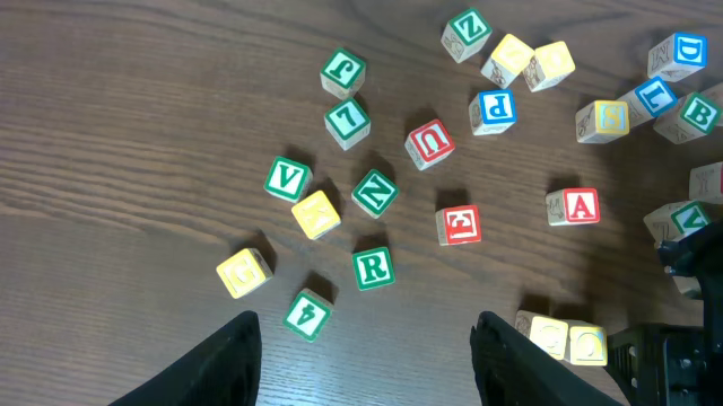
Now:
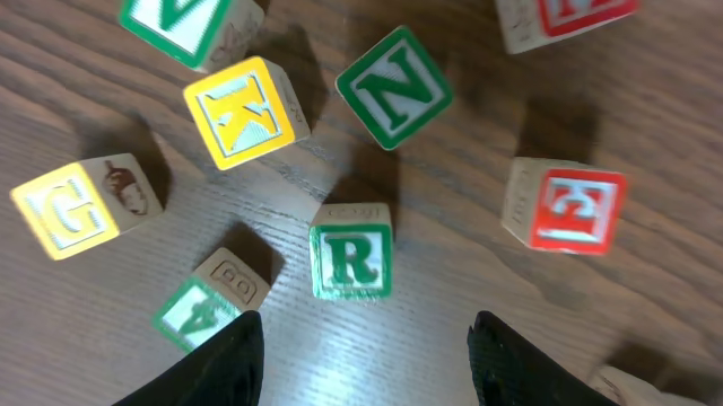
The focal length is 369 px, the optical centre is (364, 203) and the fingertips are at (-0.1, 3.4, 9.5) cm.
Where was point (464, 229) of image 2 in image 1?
[423, 252]
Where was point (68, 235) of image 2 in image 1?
[241, 284]
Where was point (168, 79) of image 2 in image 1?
[273, 210]
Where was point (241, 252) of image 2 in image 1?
[314, 288]
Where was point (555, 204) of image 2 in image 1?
[452, 223]
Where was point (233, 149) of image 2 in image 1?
[314, 228]
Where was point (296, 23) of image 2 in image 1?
[327, 176]
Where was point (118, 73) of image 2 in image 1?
[249, 213]
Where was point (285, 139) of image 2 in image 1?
[335, 220]
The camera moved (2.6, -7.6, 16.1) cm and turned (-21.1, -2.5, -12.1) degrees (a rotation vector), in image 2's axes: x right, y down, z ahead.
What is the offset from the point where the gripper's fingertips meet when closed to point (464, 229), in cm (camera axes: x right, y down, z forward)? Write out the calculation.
Match in image 1: (423, 252)
Lens distortion: small
With the camera's turn undone = (423, 252) rotated by (21.1, 2.5, 12.1) degrees = (443, 129)
Shift in y = 129 − 229 = -100 px
Pixels from centre = 129 − 203 = -74 px
Depth = (focal length × move down − pixels from centre × move ahead) / shift = (369 × (-7.6) − (-74) × 16.1) / (-100) = (-2804.4 − (-1191.4)) / (-100) = -1613 / (-100) = 16.1 cm
Right of the camera = (x − centre x) × depth / focal length = (464 − 364) × 16.1 / 369 = 4.4 cm
Down from the camera = (y − centre y) × depth / focal length = (229 − 203) × 16.1 / 369 = 1.1 cm
Offset = (right, down, depth) − fingertips = (4.4, 1.1, 16.1) − (-0.1, 3.4, 9.5) = (4.5, -2.3, 6.6) cm
Between the fingers? no
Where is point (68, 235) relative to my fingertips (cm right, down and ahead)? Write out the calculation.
Match in image 1: (241, 284)
Lens distortion: small
With the camera's turn undone = (241, 284) rotated by (21.1, 2.5, 12.1) degrees = (259, 122)
Shift in x = 259 − 68 = 191 px
Pixels from centre = 259 − 364 = -105 px
Depth = (focal length × move right − pixels from centre × move ahead) / shift = (369 × 2.6 − (-105) × 16.1) / 191 = (959.4 − (-1690.5)) / 191 = 2649.9 / 191 = 13.9 cm
Right of the camera = (x − centre x) × depth / focal length = (68 − 364) × 13.9 / 369 = -11.2 cm
Down from the camera = (y − centre y) × depth / focal length = (235 − 203) × 13.9 / 369 = 1.2 cm
Offset = (right, down, depth) − fingertips = (-11.2, 1.2, 13.9) − (-0.1, 3.4, 9.5) = (-11.1, -2.2, 4.4) cm
Between the fingers? no
